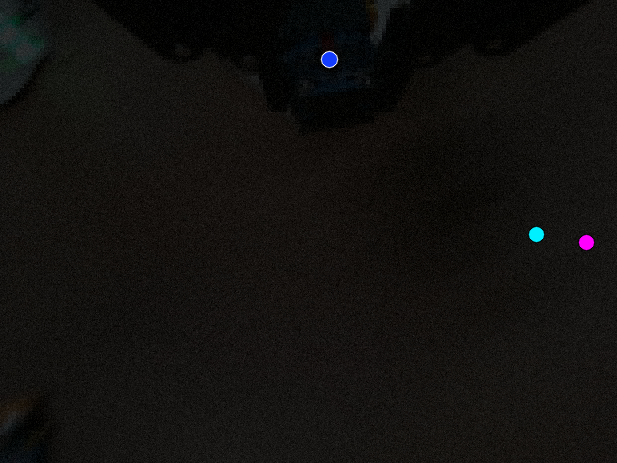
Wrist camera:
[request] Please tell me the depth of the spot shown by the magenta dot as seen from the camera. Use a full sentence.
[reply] The spot shown by the magenta dot appears at a camera distance of 41.4 cm.
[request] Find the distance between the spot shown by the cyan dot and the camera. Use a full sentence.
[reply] Measured from the camera, the spot shown by the cyan dot is 42.1 cm away.
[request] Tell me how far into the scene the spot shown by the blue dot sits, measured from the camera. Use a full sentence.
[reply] The z-distance from the camera to the spot shown by the blue dot is 12.4 cm.
